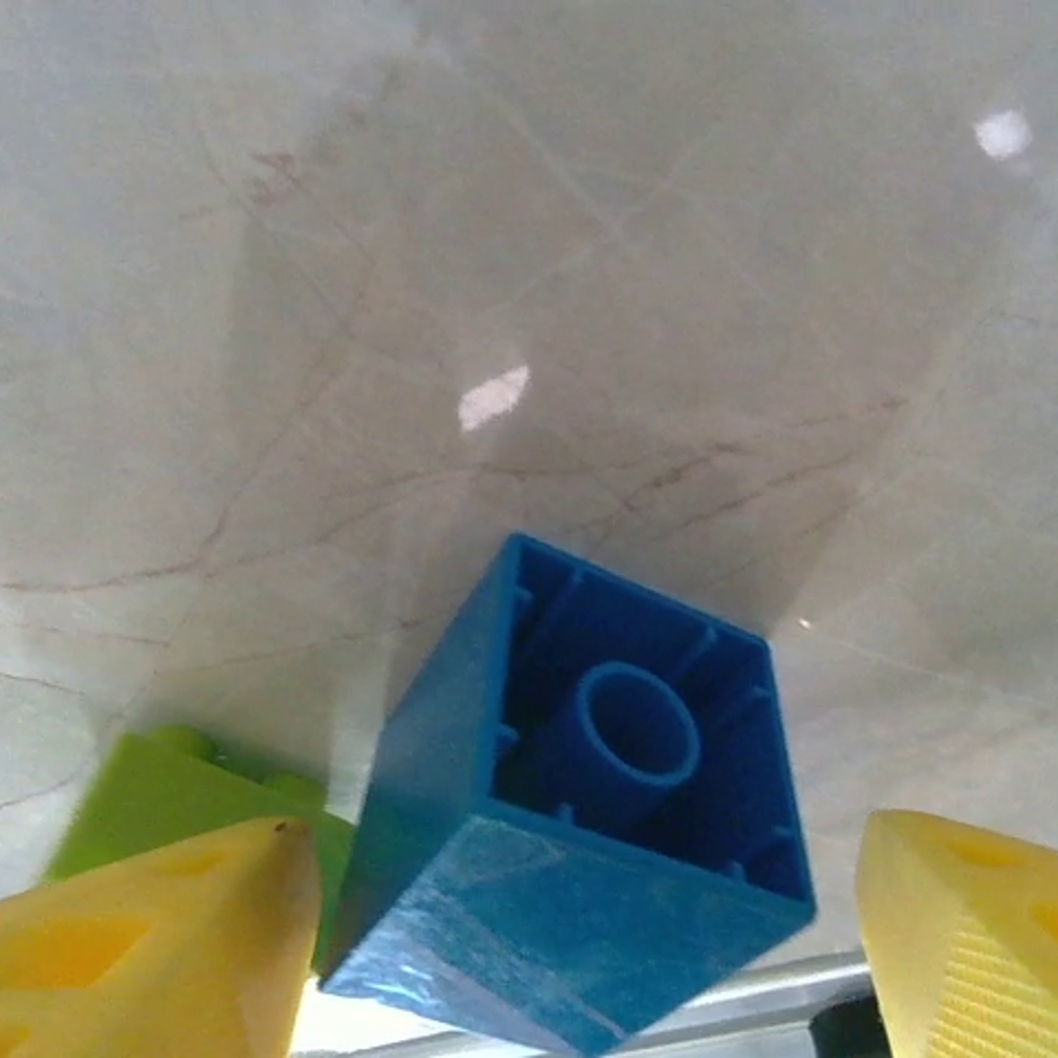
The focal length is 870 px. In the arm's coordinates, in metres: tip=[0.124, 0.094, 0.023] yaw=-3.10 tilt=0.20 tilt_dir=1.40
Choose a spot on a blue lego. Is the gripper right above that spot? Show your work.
Blue lego: pixel (583, 847)
Spot straight below the gripper: (583, 858)
Gap right in the image ≈ 0.000 m
Gap up in the image ≈ 0.024 m
Image right, in the arm's axes = (cos(yaw), sin(yaw)) = (cos(-3.10), sin(-3.10)) = (-0.999, -0.042)
Image up, in the arm's axes = (-sin(yaw), cos(yaw)) = (0.042, -0.999)
Move = gap right × image right + gap up × image up = 0.000 × (-0.999, -0.042) + 0.024 × (0.042, -0.999) = (0.001, -0.024) m
Target = tip + move = (0.124, 0.094) + (0.001, -0.024) = (0.125, 0.070) m
Length of the move = √(0.001² + (-0.024)²) = 0.024 m
Lined up (within 0.02 m)? 0.024 ≥ 0.02, so no
